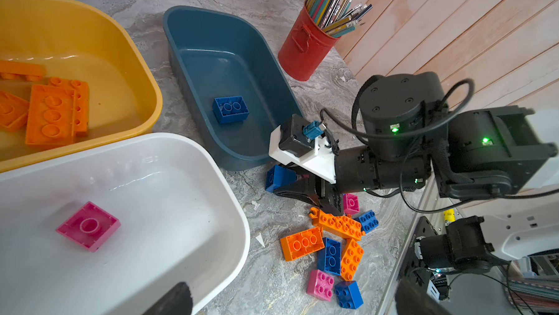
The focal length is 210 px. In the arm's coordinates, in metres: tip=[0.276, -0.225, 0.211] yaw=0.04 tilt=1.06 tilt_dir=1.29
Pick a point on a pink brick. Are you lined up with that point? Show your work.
Pink brick: pixel (320, 284)
Where the gripper would land if lowered straight down: (208, 297)
Error right in the picture ≈ 0.154 m
Error up in the picture ≈ 0.013 m
Picture right, in the arm's axes = (cos(yaw), sin(yaw)) = (cos(0.04), sin(0.04)) = (0.999, 0.040)
Picture up, in the arm's axes = (-sin(yaw), cos(yaw)) = (-0.040, 0.999)
Move = error right * picture right + error up * picture up = 0.154 * (0.999, 0.040) + 0.013 * (-0.040, 0.999) = (0.153, 0.019) m
New position = tip + move = (0.276, -0.225) + (0.153, 0.019) = (0.429, -0.206) m
Distance to move = sqrt(0.153^2 + 0.019^2) = 0.154 m
Lined up (within 0.02 m)? 0.154 >= 0.02, so no
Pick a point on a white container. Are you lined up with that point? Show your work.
White container: pixel (73, 295)
Where the gripper would land if lowered straight down: (208, 297)
Error right in the picture ≈ -0.120 m
Error up in the picture ≈ 0.003 m
Picture right, in the arm's axes = (cos(yaw), sin(yaw)) = (cos(0.04), sin(0.04)) = (0.999, 0.040)
Picture up, in the arm's axes = (-sin(yaw), cos(yaw)) = (-0.040, 0.999)
Move = error right * picture right + error up * picture up = -0.120 * (0.999, 0.040) + 0.003 * (-0.040, 0.999) = (-0.120, -0.002) m
New position = tip + move = (0.276, -0.225) + (-0.120, -0.002) = (0.156, -0.227) m
Distance to move = sqrt((-0.120)^2 + (-0.002)^2) = 0.120 m
Lined up (within 0.02 m)? 0.120 >= 0.02, so no
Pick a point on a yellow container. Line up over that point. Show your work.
Yellow container: pixel (59, 34)
Where the gripper would land if lowered straight down: (208, 297)
Error right in the picture ≈ -0.212 m
Error up in the picture ≈ 0.243 m
Picture right, in the arm's axes = (cos(yaw), sin(yaw)) = (cos(0.04), sin(0.04)) = (0.999, 0.040)
Picture up, in the arm's axes = (-sin(yaw), cos(yaw)) = (-0.040, 0.999)
Move = error right * picture right + error up * picture up = -0.212 * (0.999, 0.040) + 0.243 * (-0.040, 0.999) = (-0.222, 0.234) m
New position = tip + move = (0.276, -0.225) + (-0.222, 0.234) = (0.054, 0.009) m
Distance to move = sqrt((-0.222)^2 + 0.234^2) = 0.323 m
Lined up before moving (within 0.02 m)? 0.323 >= 0.02, so no
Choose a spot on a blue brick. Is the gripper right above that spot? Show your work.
Blue brick: pixel (329, 254)
Where the gripper would land if lowered straight down: (208, 297)
Error right in the picture ≈ 0.175 m
Error up in the picture ≈ 0.054 m
Picture right, in the arm's axes = (cos(yaw), sin(yaw)) = (cos(0.04), sin(0.04)) = (0.999, 0.040)
Picture up, in the arm's axes = (-sin(yaw), cos(yaw)) = (-0.040, 0.999)
Move = error right * picture right + error up * picture up = 0.175 * (0.999, 0.040) + 0.054 * (-0.040, 0.999) = (0.173, 0.061) m
New position = tip + move = (0.276, -0.225) + (0.173, 0.061) = (0.449, -0.164) m
Distance to move = sqrt(0.173^2 + 0.061^2) = 0.183 m
Lined up (within 0.02 m)? 0.183 >= 0.02, so no
